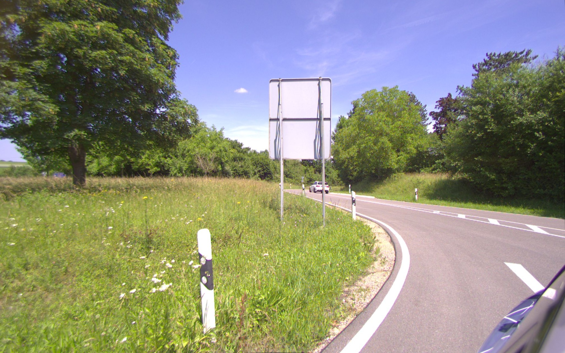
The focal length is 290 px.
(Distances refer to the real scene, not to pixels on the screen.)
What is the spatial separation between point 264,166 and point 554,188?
157ft

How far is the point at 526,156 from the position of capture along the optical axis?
1778cm

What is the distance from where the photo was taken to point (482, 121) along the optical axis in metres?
19.1

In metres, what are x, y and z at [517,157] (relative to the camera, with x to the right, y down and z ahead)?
(14.58, -0.90, 17.81)

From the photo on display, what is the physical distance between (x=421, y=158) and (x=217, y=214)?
154 ft

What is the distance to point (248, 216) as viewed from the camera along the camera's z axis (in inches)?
314

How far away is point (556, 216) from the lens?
1291 centimetres

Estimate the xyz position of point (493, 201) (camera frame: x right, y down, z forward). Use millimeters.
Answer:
(14238, 1840, 19366)

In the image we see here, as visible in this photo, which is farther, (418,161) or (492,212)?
(418,161)

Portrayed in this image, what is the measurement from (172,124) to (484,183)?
20225 mm

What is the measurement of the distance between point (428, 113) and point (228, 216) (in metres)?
58.0

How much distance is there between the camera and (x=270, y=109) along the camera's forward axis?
953cm

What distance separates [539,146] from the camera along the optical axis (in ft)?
53.9

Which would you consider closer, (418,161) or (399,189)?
(399,189)

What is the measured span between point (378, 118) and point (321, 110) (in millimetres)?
25930

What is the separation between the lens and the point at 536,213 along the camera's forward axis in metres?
14.1

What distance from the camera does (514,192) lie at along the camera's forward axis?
17950mm

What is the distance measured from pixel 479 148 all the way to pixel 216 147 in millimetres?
32083

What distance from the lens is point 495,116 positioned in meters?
19.1

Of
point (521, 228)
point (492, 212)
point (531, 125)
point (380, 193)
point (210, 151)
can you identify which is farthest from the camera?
point (210, 151)

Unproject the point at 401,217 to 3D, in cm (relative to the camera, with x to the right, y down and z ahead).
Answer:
(462, 160, 1096)

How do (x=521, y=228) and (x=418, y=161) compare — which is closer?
(x=521, y=228)

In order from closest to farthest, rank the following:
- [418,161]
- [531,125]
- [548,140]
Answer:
[548,140]
[531,125]
[418,161]
